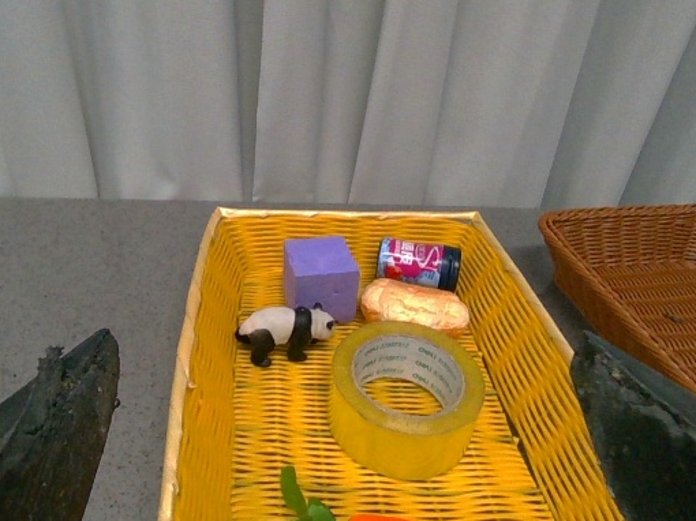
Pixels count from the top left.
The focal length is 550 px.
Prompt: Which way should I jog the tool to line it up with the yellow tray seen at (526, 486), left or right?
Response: Easy: right.

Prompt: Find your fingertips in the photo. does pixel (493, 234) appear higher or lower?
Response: Pixel (493, 234) is higher in the photo.

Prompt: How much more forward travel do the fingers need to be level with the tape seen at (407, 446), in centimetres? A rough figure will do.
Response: 17 centimetres in the pointing direction.

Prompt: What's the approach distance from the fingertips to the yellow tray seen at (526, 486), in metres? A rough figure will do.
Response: Approx. 0.17 metres.

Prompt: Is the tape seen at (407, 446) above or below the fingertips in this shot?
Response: In the shot, the tape seen at (407, 446) is below the fingertips.

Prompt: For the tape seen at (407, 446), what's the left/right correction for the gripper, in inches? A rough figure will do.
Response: Roughly 3 inches right.

